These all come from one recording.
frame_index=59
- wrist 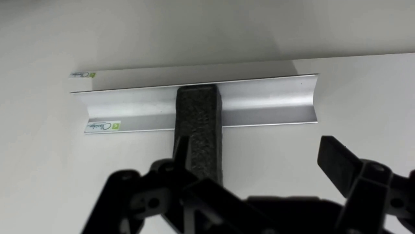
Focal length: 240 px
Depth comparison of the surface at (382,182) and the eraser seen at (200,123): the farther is the eraser seen at (200,123).
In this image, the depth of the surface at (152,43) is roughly 44 cm.
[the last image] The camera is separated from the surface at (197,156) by 25 cm.
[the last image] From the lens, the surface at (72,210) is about 27 cm away.
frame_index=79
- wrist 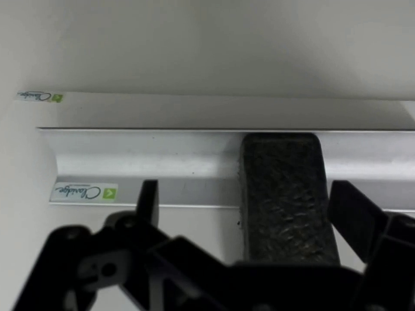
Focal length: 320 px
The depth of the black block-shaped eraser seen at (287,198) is 19 cm.
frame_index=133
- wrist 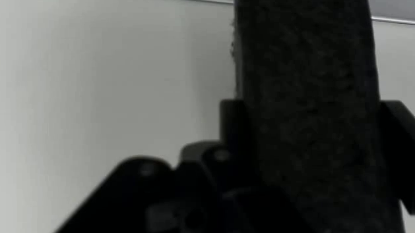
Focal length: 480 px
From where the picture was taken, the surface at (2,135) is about 25 cm away.
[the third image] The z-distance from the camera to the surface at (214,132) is 25 cm.
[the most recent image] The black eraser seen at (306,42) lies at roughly 17 cm from the camera.
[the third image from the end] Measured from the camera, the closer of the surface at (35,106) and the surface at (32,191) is the surface at (32,191).
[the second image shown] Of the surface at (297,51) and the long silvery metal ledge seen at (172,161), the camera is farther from the surface at (297,51).
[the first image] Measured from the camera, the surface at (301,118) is 30 cm away.
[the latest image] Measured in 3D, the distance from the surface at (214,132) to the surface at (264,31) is 8 cm.
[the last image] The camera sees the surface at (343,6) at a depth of 18 cm.
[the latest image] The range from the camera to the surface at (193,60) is 27 cm.
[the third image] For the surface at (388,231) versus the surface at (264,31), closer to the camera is the surface at (388,231).
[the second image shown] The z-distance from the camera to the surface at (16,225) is 23 cm.
